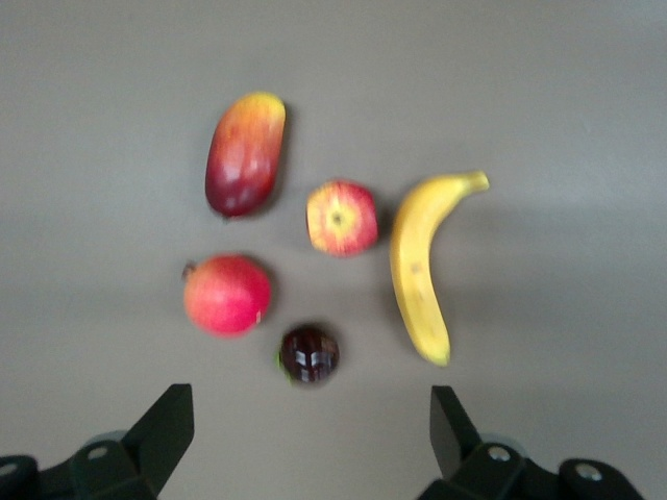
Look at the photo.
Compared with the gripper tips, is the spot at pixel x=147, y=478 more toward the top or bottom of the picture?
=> The spot at pixel x=147, y=478 is nearer the bottom of the picture than the gripper tips.
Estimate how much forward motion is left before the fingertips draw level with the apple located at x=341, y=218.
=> Along where the gripper points, the separation between its tips and the apple located at x=341, y=218 is 19.7 cm.
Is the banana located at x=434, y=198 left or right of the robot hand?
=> The banana located at x=434, y=198 lies to the gripper's right.
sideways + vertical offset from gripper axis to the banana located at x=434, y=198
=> The sideways and vertical offset from the gripper's axis to the banana located at x=434, y=198 is 10.1 cm to the right and 9.5 cm up.
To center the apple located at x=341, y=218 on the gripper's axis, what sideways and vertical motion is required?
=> The alignment correction needed for the apple located at x=341, y=218 in the tool frame is 1.4 cm to the right and 7.7 cm up.
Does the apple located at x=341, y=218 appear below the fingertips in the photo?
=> No.
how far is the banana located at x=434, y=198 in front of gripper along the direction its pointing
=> Moving straight along its axis, the tool tip reaches the level of the banana located at x=434, y=198 after 22.2 cm.
